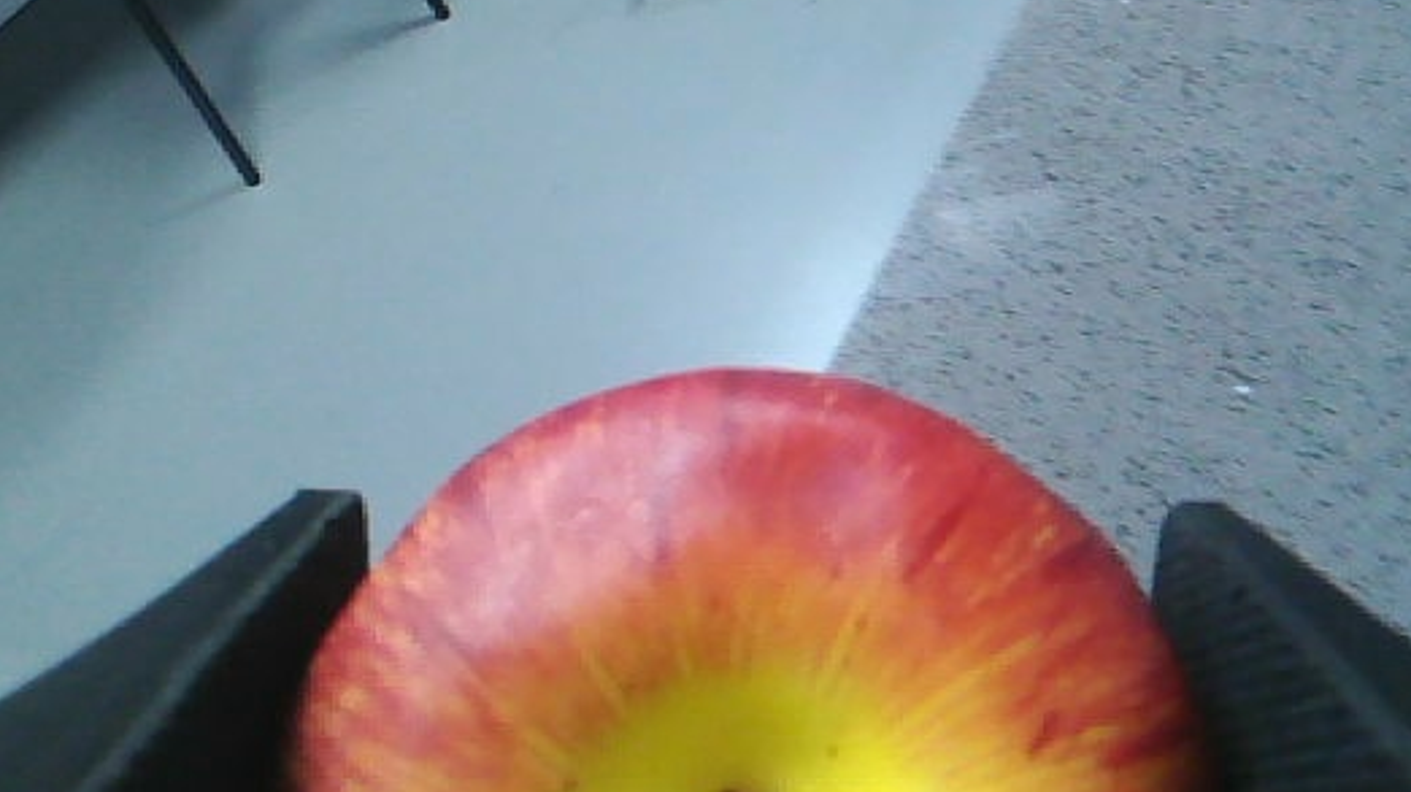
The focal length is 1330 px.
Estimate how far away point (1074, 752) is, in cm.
8.9
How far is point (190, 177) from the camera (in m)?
1.666
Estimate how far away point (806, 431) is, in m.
0.101
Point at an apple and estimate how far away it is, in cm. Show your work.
Pixel: (739, 660)
Opposite edges: (314, 660), (1174, 660)
Span in the image = 1174 - 314 = 860 px
True span ~ 6.2 cm
Distance from the camera = focal length * true span / span in the image = 1330 * 6.2 / 860 = 9.6 cm
